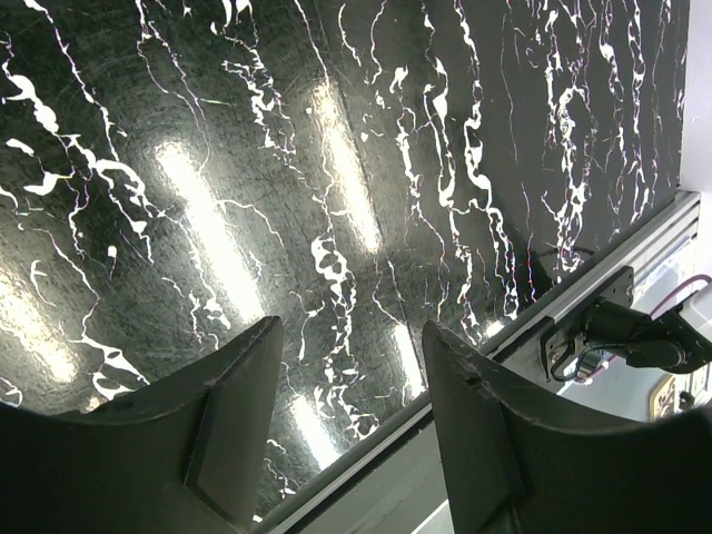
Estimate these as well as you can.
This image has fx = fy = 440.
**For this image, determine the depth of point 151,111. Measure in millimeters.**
247 millimetres

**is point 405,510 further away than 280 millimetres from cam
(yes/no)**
yes

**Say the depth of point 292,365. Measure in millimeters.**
344 millimetres

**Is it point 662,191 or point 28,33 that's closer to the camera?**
point 28,33

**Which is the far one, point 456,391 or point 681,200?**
point 681,200

